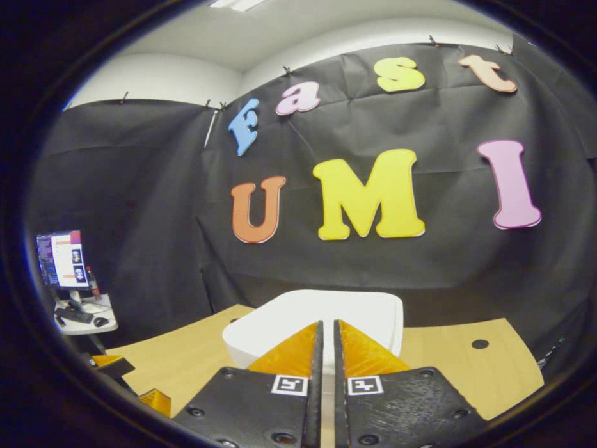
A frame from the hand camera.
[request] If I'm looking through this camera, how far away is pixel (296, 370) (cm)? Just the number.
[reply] 7.5
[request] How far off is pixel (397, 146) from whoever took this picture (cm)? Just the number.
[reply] 54.6
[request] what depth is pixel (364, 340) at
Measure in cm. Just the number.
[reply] 10.5
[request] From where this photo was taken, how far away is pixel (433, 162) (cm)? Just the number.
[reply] 48.1
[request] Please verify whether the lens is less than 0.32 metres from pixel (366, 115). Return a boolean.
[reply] False
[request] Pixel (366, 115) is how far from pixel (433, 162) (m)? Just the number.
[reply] 0.311
